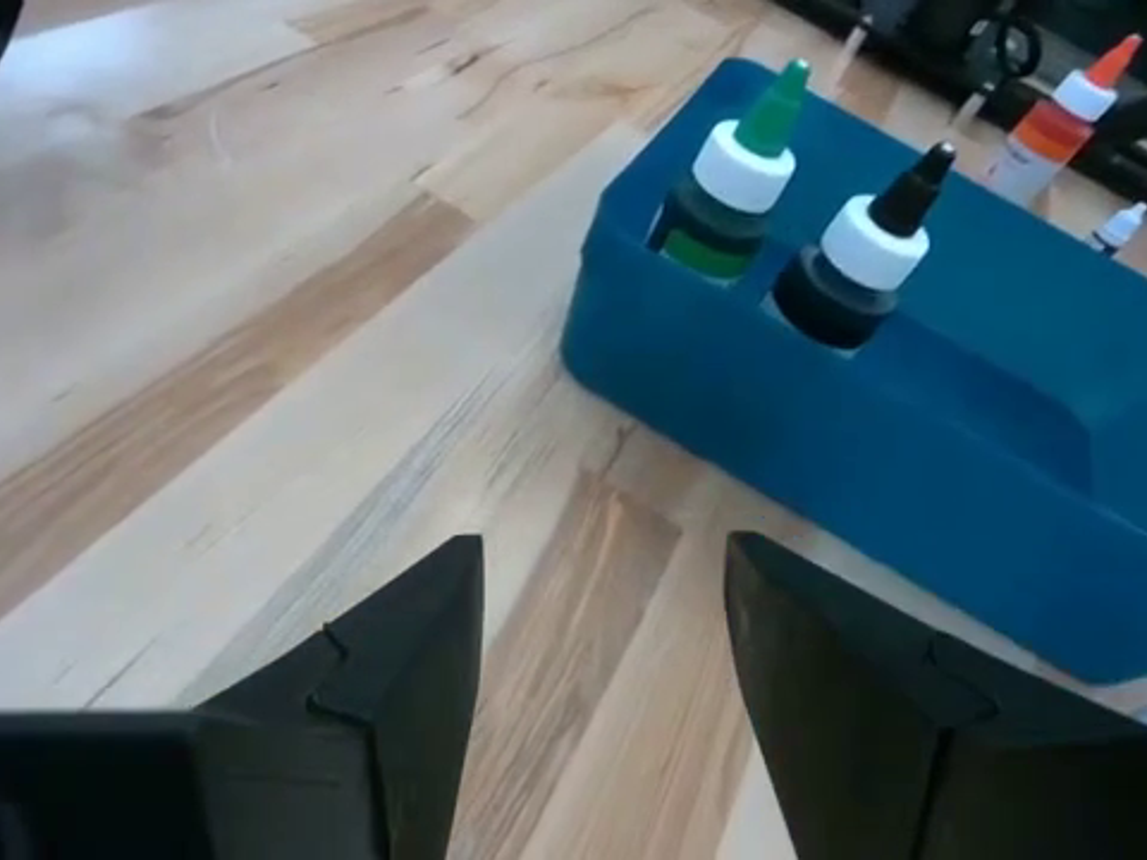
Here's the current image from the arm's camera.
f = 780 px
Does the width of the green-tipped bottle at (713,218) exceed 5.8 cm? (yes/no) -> No
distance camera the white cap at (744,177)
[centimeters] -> 22.3 cm
